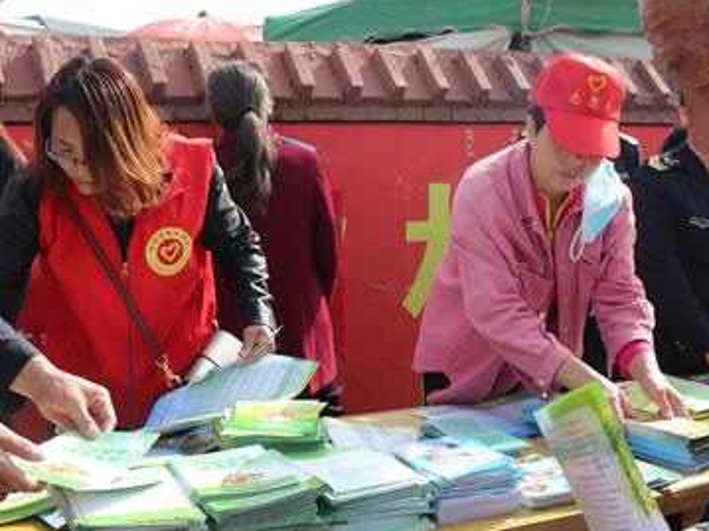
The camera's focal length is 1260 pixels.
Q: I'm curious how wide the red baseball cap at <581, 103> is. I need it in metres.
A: 0.20 m, roughly.
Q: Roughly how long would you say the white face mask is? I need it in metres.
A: It's 0.19 m long.
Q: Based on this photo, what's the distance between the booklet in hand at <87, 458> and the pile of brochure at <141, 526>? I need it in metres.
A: Just about 0.24 m.
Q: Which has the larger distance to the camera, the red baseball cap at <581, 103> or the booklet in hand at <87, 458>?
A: The red baseball cap.
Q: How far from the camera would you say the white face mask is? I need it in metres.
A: Roughly 2.35 m from the viewpoint.
